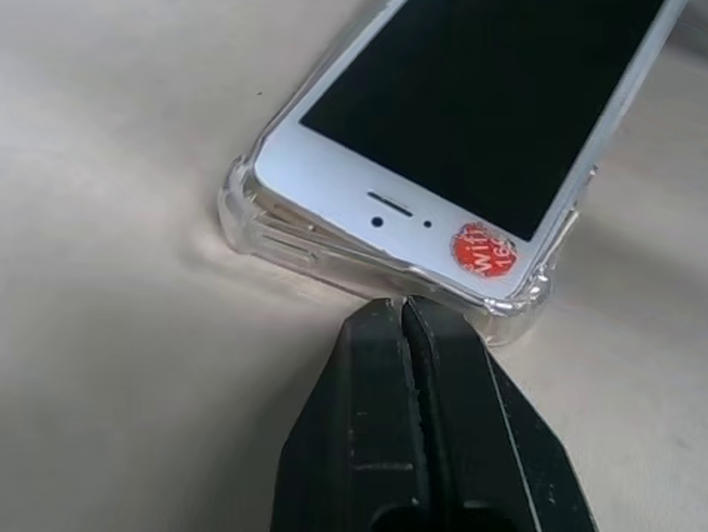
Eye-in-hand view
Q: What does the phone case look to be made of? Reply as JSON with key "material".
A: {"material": "clear plastic"}
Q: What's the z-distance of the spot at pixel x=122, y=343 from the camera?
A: Approx. 10.0 cm.
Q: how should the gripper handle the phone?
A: Gently, by its edges, avoiding screen pressure
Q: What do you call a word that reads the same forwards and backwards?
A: It's called a palindrome.
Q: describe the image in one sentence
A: A white smartphone with a dark screen sits partly out of a clear case on a pale surface, with a black gripper's closed jaws at its edge.
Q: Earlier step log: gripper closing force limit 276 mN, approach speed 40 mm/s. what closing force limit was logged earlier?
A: 276 mN
